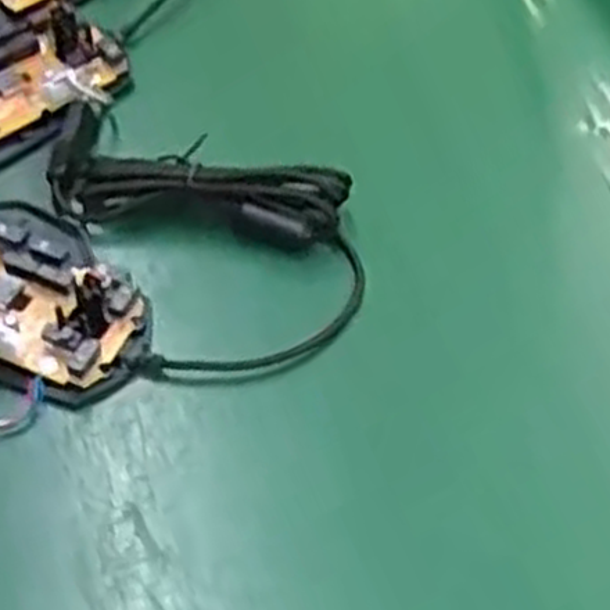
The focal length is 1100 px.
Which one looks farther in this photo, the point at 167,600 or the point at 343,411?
the point at 343,411

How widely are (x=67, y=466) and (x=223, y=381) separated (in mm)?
60

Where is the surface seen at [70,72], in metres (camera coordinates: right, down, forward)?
(-0.093, -0.091, 0.434)

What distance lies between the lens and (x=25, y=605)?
1.070ft

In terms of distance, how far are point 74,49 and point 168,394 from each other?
162 mm

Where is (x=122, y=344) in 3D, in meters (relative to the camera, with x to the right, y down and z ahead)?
(-0.061, 0.013, 0.365)

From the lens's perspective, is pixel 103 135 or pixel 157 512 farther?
pixel 103 135

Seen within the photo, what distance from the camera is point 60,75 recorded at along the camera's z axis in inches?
17.10

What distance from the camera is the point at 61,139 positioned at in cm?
42.8

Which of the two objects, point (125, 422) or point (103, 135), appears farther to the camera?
point (103, 135)

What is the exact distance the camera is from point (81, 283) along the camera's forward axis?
1.212 ft

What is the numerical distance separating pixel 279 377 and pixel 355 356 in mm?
30

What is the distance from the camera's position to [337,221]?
40.0cm

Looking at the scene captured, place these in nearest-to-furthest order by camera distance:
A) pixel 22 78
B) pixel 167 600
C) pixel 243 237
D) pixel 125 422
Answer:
pixel 167 600 → pixel 125 422 → pixel 243 237 → pixel 22 78

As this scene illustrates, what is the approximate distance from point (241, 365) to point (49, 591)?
0.323ft

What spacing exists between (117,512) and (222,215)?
0.120 m

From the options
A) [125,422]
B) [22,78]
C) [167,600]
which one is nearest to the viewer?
[167,600]

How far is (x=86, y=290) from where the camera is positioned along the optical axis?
367 millimetres

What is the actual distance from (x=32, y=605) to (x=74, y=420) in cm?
6.2

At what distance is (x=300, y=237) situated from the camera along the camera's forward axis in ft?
1.307

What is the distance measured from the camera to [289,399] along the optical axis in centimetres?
36.8

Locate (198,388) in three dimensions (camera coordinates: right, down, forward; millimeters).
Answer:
(-36, 28, 364)

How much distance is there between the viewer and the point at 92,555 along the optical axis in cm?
32.8
